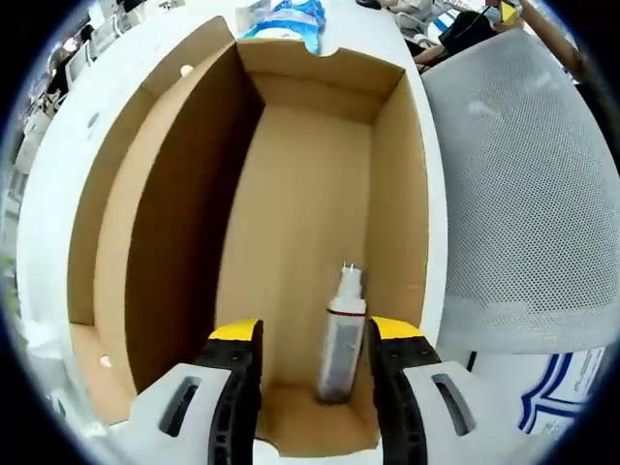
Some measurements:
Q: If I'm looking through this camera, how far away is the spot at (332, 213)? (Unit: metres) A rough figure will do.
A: 0.18m
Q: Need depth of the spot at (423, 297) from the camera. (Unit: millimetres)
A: 90mm
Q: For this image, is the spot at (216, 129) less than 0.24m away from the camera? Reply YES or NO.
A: YES
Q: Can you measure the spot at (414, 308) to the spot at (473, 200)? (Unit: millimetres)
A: 193mm
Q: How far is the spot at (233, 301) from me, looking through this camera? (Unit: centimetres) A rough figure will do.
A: 15cm
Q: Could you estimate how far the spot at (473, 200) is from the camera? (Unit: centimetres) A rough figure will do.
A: 20cm
